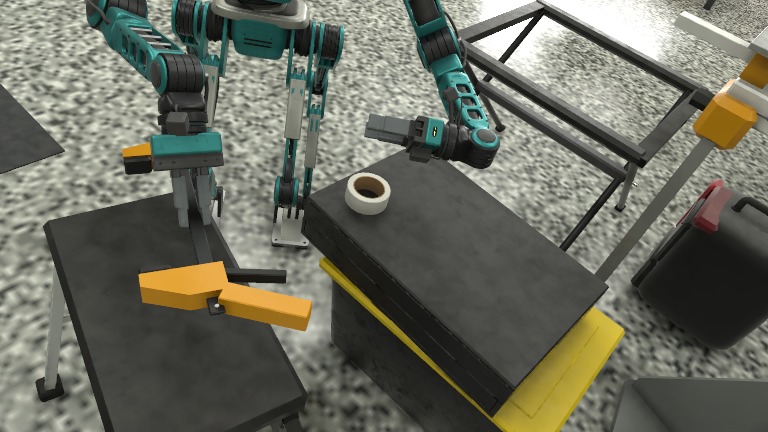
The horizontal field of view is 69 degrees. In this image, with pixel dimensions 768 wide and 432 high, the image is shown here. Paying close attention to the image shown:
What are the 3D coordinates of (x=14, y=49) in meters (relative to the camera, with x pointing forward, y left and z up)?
(2.105, 1.401, 0.631)

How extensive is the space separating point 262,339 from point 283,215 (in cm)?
92.2

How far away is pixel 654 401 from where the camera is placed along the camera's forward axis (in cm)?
155.7

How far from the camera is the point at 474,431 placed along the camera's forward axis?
122.8cm

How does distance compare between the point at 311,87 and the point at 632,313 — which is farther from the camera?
the point at 632,313

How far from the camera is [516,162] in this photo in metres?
2.311

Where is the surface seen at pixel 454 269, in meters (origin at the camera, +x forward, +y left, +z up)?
(1.194, -0.152, -0.115)

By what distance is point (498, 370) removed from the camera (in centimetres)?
104.1

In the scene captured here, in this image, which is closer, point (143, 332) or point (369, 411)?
point (143, 332)

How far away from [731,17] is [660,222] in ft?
9.802

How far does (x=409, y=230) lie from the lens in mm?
1246

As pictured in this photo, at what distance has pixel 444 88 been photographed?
114.6cm

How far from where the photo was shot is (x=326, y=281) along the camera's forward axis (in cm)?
166.8

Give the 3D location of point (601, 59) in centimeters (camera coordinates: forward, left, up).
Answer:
(320.7, -125.6, 90.4)

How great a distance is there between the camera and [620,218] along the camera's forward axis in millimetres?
2201

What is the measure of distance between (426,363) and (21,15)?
220.7cm

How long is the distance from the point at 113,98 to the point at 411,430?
157.1 centimetres

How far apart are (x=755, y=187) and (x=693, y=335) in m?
1.192

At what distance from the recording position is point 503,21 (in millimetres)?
1735

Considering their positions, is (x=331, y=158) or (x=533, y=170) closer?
(x=331, y=158)

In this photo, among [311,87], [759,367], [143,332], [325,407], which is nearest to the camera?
[143,332]

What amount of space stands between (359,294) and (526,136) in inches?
58.62

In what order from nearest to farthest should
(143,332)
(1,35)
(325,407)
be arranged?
(143,332), (325,407), (1,35)
